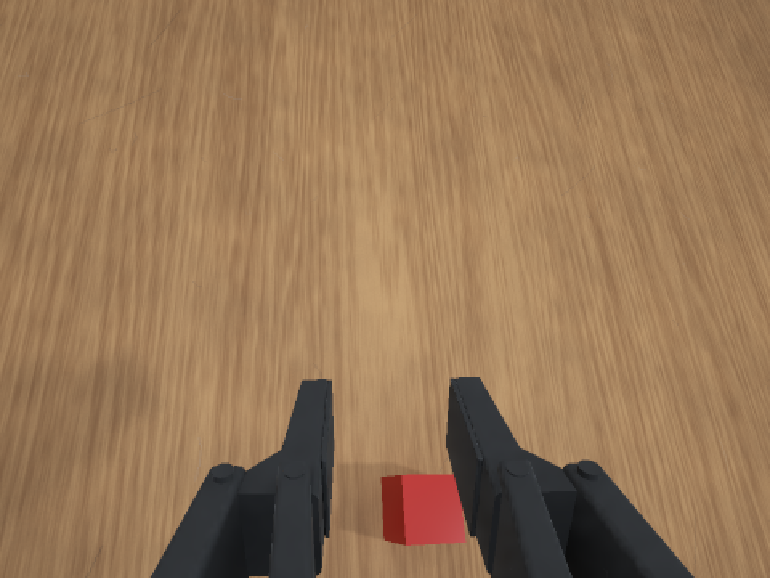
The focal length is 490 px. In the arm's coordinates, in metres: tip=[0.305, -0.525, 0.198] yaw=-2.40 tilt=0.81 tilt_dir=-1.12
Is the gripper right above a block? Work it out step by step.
Block: at (422, 509)
Going straight down, the gripper lands at: (311, 446)
Gap right in the picture ≈ 0.046 m
Gap up in the picture ≈ -0.028 m
Picture right, in the arm's axes = (cos(yaw), sin(yaw)) = (cos(-2.40), sin(-2.40)) = (-0.737, -0.675)
Picture up, in the arm's axes = (-sin(yaw), cos(yaw)) = (0.675, -0.737)
Move = gap right × picture right + gap up × picture up = 0.046 × (-0.737, -0.675) + (-0.028) × (0.675, -0.737) = (-0.053, -0.010) m
Target = tip + move = (0.305, -0.525) + (-0.053, -0.010) = (0.252, -0.535) m
Distance to move = √((-0.053)² + (-0.010)²) = 0.054 m
Lined up (within 0.02 m)? 0.054 ≥ 0.02, so no
